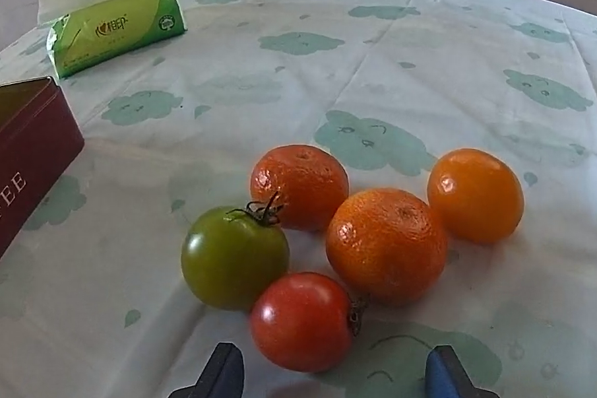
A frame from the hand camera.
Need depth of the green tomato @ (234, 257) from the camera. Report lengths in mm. Approximately 124 millimeters.
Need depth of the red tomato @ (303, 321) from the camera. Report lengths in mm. Approximately 112 millimeters.
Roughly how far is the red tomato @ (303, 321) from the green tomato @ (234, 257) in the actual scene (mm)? About 31 millimeters.
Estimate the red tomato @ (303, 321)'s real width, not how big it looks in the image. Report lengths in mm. Probably around 31 millimeters.
